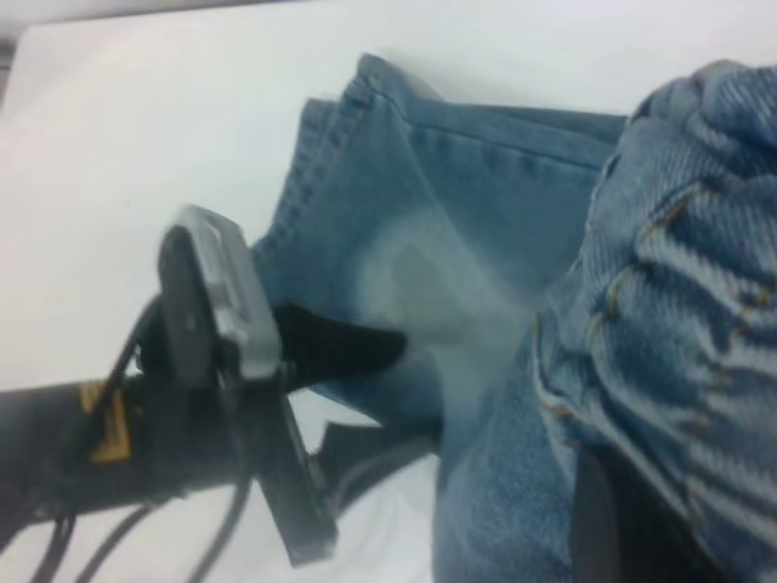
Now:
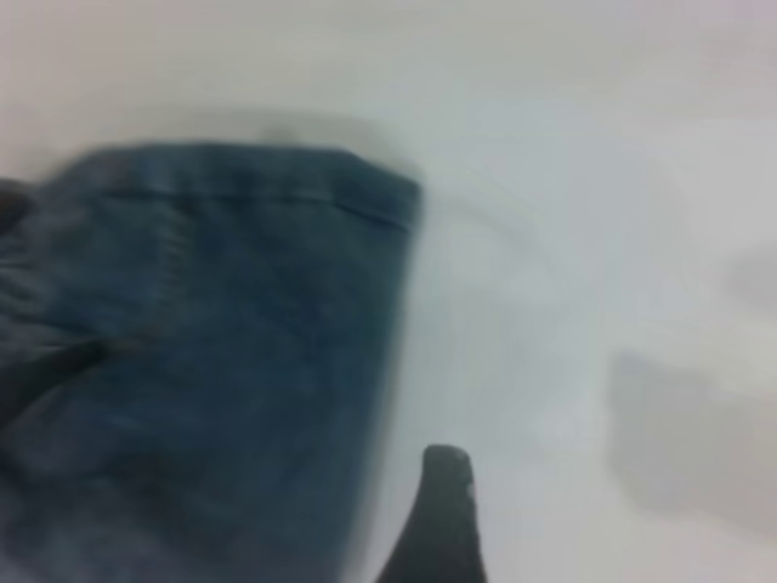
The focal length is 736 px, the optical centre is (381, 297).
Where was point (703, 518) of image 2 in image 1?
out of view
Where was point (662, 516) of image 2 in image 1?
out of view
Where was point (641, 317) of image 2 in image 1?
out of view
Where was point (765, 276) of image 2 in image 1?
out of view
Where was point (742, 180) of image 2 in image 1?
out of view
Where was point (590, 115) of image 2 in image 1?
out of view
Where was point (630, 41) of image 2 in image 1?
out of view
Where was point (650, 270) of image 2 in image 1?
out of view
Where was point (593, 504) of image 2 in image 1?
out of view
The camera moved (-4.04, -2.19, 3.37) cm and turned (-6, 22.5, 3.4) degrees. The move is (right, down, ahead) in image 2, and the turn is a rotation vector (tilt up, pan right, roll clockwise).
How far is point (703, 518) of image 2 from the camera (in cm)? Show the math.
Match in image 1: out of view, so can't triangulate
Estimated depth ≈ 29.4 cm
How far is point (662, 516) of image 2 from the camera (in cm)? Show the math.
Match in image 1: out of view, so can't triangulate
Estimated depth ≈ 29.9 cm
